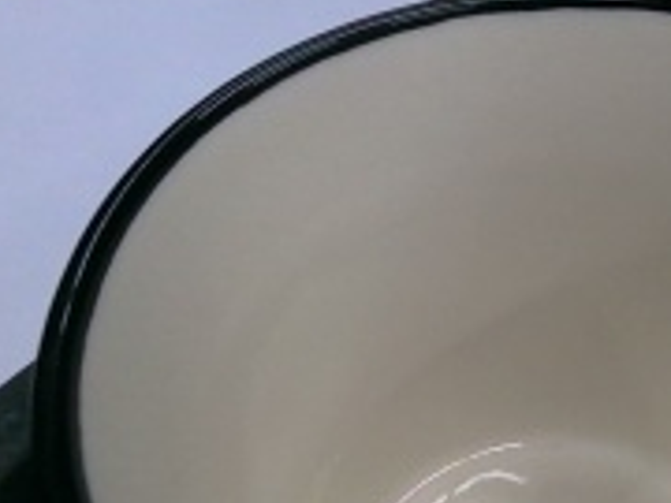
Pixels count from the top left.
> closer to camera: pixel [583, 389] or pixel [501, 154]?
pixel [501, 154]
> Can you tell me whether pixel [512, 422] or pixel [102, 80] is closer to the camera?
pixel [512, 422]
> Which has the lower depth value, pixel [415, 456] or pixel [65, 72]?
pixel [415, 456]
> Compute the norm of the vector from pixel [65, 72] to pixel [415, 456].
about 7.5 inches
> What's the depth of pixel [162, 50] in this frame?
about 10.9 inches
